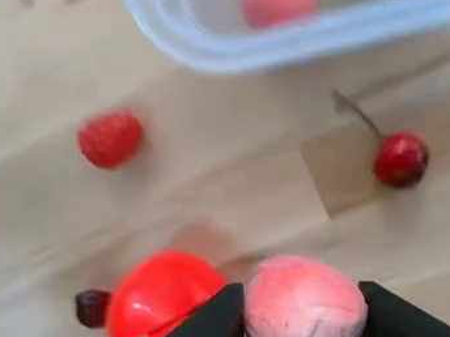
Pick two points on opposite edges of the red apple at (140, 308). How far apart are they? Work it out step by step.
Actual size: about 4.9 cm
Edge pixels: (108, 336), (201, 258)
Apparent size = sqrt((201 - 108)^2 + (336 - 258)^2) = 121 px
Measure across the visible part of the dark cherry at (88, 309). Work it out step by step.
Actual size: about 1.9 cm
Edge pixels: (85, 325), (94, 289)
Apparent size = sqrt((94 - 85)^2 + (325 - 289)^2) = 37 px
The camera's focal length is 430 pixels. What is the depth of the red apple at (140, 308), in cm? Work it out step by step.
Distance = focal length * actual size / apparent size = 430 * 4.9 / 121 = 17.4 cm
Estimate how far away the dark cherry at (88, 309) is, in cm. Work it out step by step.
Distance = focal length * actual size / apparent size = 430 * 1.9 / 37 = 22.1 cm
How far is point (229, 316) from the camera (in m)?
0.084
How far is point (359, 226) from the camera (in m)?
0.197
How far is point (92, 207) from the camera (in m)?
0.210
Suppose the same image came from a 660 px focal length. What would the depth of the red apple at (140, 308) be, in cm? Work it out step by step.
Distance = focal length * actual size / apparent size = 660 * 4.9 / 121 = 26.7 cm
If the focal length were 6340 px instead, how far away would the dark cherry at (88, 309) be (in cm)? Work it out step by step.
Distance = focal length * actual size / apparent size = 6340 * 1.9 / 37 = 325.6 cm
